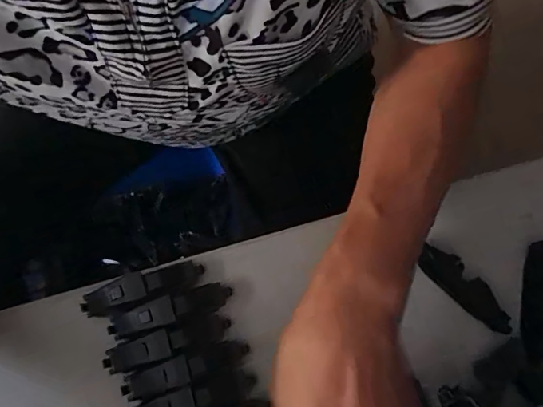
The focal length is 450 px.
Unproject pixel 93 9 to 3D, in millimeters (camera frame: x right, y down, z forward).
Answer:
(-86, -94, 219)

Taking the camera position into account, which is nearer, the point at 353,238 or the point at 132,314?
the point at 353,238

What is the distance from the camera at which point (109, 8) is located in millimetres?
221

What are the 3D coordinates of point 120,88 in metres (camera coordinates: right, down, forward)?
(-0.089, -0.068, 0.268)

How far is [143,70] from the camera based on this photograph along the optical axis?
243 millimetres

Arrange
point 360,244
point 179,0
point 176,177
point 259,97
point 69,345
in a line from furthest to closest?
1. point 176,177
2. point 69,345
3. point 259,97
4. point 360,244
5. point 179,0

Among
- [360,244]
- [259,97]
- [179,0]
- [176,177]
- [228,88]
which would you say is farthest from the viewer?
[176,177]

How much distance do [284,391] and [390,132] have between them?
0.523 feet

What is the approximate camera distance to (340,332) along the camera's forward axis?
0.222 meters

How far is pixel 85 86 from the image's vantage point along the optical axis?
0.262 meters

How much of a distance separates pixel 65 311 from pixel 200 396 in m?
0.143

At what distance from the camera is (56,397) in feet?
1.069

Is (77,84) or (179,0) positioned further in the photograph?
(77,84)

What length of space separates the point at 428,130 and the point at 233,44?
125 mm

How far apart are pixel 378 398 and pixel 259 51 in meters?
0.183

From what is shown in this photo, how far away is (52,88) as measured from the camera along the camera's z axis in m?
0.256

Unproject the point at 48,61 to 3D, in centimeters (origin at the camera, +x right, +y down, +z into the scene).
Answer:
(-12.1, -7.7, 24.5)

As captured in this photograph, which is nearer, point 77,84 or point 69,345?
point 77,84

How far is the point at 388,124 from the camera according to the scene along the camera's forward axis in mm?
281

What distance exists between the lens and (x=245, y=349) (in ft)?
0.991

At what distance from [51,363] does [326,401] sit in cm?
22.6

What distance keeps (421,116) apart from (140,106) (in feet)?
0.562

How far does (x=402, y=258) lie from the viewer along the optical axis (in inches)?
9.78
